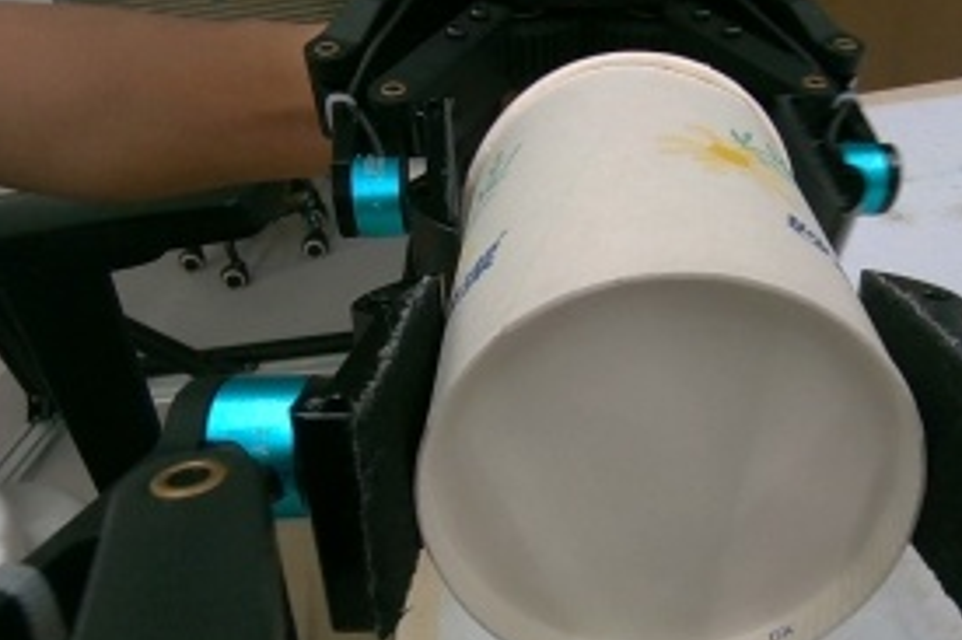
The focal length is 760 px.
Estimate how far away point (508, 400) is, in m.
0.077
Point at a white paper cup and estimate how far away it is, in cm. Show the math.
Location: (669, 470)
Edges: (416, 493), (843, 276)
Size in the image = √((843 - 416)² + (493 - 276)²) = 479 px
Real size ≈ 5.2 cm
Distance = focal length · real size / size in the image = 760 · 5.2 / 479 = 8.3 cm
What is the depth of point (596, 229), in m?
0.081
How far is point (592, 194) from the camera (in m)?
0.088
